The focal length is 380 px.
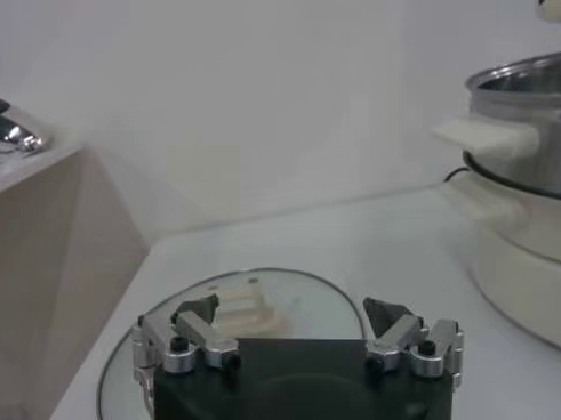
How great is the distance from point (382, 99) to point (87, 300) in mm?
713

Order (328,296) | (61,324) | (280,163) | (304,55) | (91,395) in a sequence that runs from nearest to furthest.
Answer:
(91,395) < (328,296) < (304,55) < (280,163) < (61,324)

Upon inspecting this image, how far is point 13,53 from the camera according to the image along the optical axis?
1.963 feet

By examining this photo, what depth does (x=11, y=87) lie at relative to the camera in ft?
2.03

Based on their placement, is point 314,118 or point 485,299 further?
point 314,118

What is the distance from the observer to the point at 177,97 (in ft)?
2.05

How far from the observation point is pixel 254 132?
64.7 centimetres

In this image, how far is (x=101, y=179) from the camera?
68.6 cm

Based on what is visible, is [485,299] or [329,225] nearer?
[485,299]

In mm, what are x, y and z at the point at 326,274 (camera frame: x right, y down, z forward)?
(62, 87, 508)

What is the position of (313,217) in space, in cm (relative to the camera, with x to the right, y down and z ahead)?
(5.9, 1.3, 66.9)

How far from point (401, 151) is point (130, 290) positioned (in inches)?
19.73

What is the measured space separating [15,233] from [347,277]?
2.147 ft

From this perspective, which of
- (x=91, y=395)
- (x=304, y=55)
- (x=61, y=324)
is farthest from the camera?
(x=61, y=324)

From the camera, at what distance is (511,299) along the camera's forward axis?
1.171ft

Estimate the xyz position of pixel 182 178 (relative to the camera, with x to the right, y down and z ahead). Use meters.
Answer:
(-0.179, -0.057, 0.684)

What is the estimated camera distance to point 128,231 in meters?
0.73

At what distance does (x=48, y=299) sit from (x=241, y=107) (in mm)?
586

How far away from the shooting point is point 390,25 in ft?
1.88

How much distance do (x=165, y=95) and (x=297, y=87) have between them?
0.723ft

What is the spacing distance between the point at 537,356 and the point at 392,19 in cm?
48.6

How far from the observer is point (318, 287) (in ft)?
1.59

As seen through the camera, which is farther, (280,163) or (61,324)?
(61,324)
